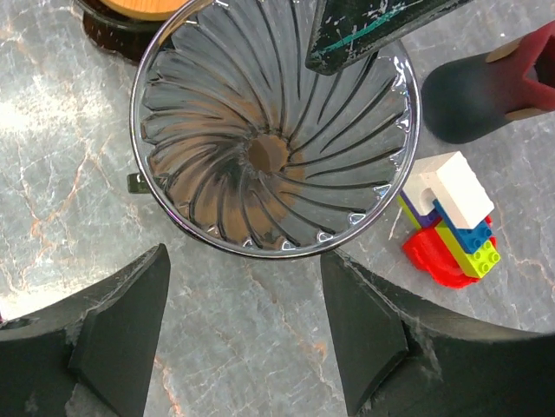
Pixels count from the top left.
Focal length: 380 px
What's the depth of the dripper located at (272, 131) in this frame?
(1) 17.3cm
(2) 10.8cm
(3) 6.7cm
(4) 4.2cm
(1) 17.3cm
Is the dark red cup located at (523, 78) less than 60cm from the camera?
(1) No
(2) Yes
(2) Yes
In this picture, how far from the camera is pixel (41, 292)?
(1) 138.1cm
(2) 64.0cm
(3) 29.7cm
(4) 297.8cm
(3) 29.7cm
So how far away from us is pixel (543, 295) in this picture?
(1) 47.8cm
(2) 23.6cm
(1) 47.8cm
